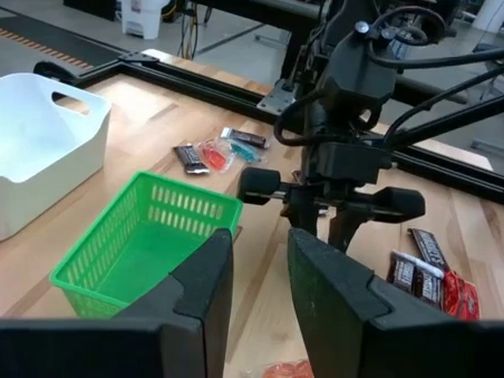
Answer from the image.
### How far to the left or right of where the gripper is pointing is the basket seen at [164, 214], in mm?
left 78 millimeters

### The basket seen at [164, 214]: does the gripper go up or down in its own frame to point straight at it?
down

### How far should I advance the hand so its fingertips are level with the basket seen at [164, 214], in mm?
about 248 millimeters

